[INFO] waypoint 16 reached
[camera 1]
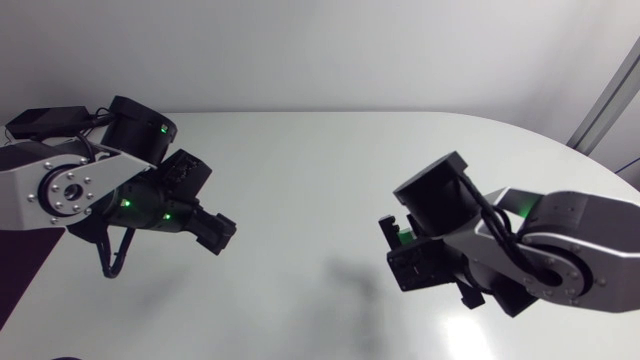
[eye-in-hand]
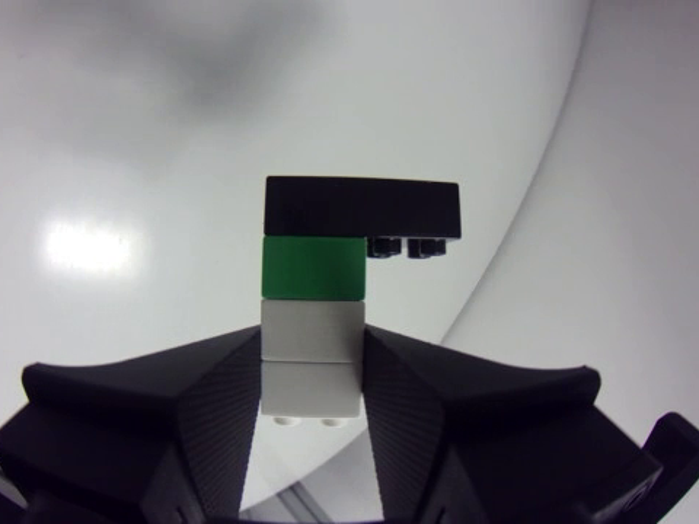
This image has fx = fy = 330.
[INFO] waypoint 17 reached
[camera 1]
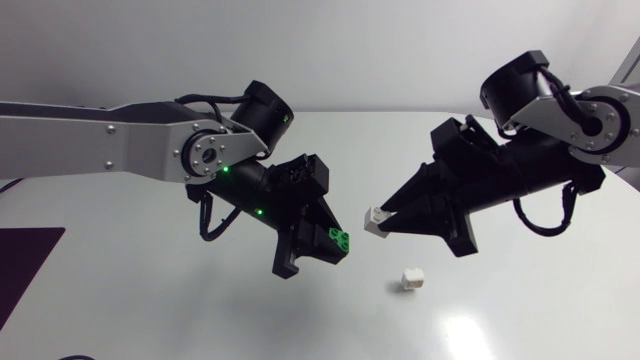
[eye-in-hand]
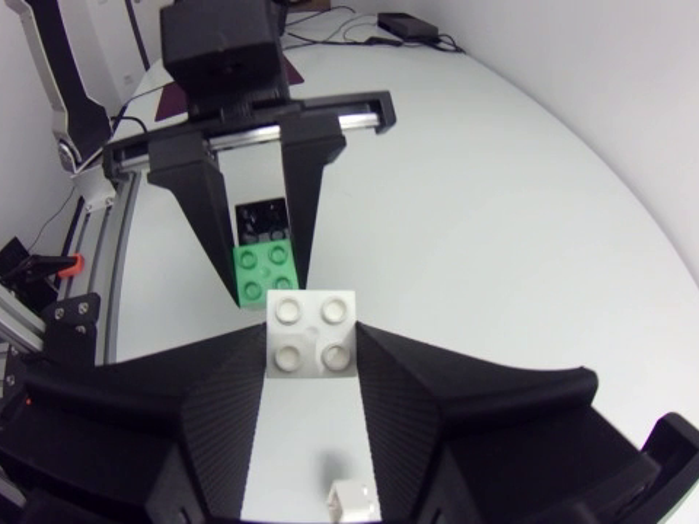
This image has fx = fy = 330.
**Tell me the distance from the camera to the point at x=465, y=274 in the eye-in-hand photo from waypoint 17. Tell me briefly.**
It's roughly 36.0 cm from the lens.

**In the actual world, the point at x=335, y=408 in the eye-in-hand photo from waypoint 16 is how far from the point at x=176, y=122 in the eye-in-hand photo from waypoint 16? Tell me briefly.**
About 15.5 cm apart.

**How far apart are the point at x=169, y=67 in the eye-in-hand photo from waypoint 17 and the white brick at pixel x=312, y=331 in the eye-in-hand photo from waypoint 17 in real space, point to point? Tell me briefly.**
I get 10.9 cm.

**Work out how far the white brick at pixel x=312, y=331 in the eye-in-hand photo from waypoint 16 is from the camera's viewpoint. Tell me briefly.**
Looks like 10.1 cm.

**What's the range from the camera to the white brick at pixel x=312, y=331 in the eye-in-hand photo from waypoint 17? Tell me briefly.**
Its depth is about 11.4 cm.

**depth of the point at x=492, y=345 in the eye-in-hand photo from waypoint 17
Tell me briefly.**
I'd say 30.9 cm.

